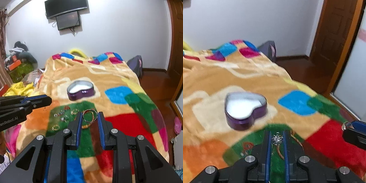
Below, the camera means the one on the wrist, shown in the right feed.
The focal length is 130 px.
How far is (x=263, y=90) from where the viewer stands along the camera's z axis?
0.38 metres

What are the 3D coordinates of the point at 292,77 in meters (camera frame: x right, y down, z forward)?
(0.242, -0.194, 1.727)

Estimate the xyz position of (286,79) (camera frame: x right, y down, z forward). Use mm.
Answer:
(42, -44, 459)

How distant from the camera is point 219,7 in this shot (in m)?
1.11

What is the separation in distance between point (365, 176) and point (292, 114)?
23.0cm

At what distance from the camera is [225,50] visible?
0.75 metres

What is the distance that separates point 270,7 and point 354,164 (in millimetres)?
1761

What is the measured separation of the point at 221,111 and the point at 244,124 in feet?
0.28

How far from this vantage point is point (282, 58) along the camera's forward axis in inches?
81.99

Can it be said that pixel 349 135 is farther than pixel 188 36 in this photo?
No

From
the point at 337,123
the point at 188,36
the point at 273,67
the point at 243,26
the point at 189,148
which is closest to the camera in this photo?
the point at 189,148

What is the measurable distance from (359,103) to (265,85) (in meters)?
1.09

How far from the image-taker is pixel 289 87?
1.318ft

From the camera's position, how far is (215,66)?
425 mm

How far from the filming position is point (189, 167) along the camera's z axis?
13.8 cm

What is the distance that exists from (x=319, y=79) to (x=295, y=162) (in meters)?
1.85

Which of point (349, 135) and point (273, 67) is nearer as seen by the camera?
point (349, 135)

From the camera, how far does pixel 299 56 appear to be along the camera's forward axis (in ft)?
7.43

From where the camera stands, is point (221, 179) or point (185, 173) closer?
point (221, 179)

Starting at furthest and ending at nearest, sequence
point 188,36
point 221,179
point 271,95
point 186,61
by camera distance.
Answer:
point 188,36, point 186,61, point 271,95, point 221,179

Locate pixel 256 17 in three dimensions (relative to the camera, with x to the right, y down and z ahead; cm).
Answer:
(-23.2, -92.6, 143.0)

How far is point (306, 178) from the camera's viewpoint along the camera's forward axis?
2.39 inches

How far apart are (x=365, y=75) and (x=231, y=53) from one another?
109.9 centimetres
